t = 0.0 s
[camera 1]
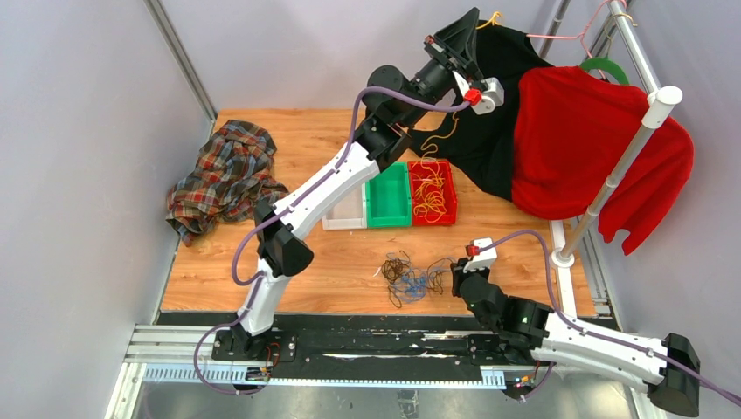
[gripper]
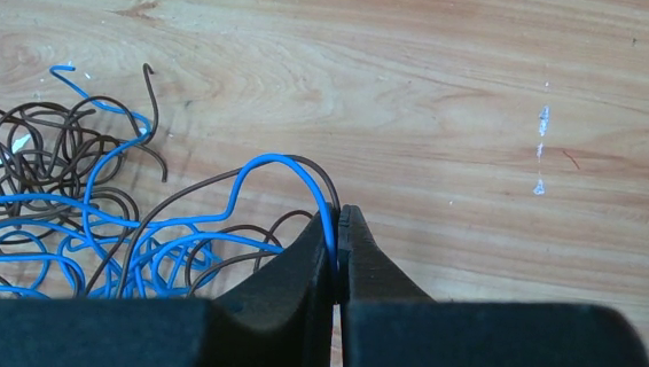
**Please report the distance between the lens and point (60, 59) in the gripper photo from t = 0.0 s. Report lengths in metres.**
around 0.267 m

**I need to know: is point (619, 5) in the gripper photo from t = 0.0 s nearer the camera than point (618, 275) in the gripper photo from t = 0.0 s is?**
no

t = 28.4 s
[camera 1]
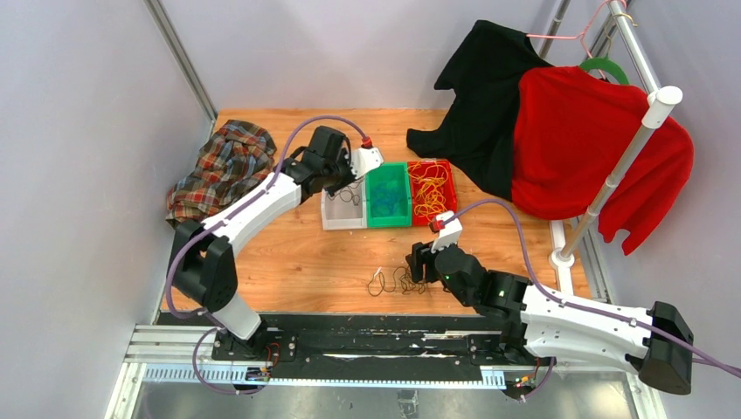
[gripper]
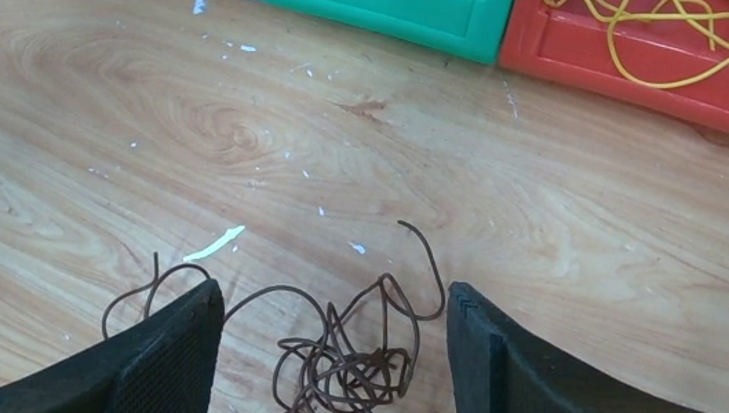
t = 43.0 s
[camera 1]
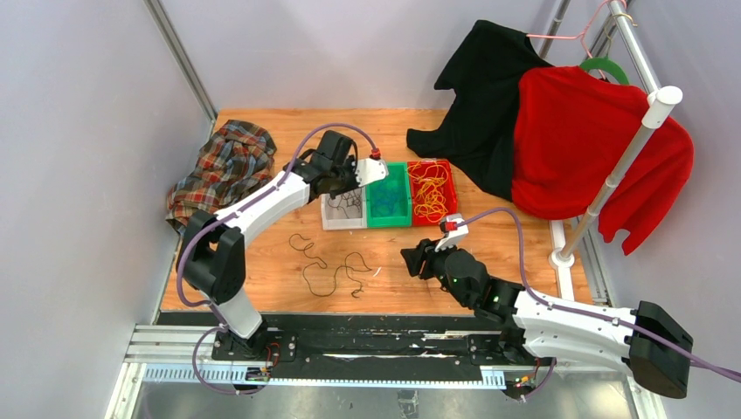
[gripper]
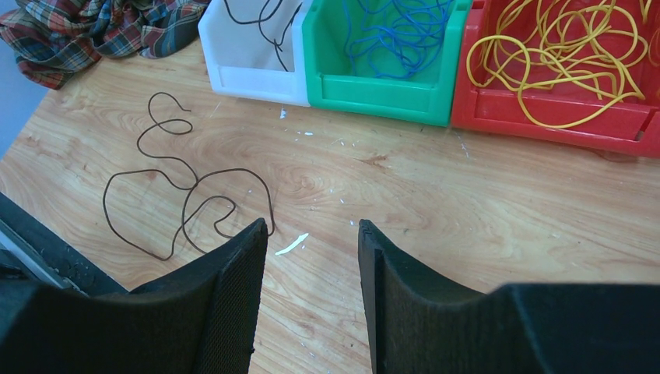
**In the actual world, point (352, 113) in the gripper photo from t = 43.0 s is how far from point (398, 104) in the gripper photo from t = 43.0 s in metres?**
around 0.066 m

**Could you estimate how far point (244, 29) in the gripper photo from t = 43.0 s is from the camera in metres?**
around 0.355 m

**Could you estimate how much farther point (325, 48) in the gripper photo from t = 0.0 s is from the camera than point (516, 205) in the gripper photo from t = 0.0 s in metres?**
around 0.035 m

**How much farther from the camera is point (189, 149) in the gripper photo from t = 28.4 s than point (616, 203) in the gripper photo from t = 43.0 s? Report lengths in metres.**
0.095 m

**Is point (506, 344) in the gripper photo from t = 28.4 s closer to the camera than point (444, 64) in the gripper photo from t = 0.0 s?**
yes

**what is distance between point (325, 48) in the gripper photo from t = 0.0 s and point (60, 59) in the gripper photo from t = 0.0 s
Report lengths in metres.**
around 0.142 m

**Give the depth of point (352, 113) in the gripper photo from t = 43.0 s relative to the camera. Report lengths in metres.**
around 0.312 m

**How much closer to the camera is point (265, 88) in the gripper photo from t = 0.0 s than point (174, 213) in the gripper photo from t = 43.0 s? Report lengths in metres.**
0.105 m

